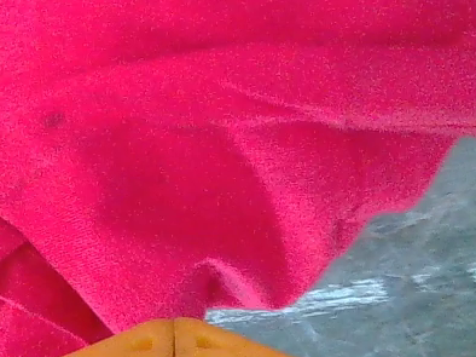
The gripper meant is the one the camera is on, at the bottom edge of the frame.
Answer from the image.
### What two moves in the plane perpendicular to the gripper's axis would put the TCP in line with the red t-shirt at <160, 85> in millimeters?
left 4 / up 34

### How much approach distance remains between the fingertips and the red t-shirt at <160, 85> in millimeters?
60

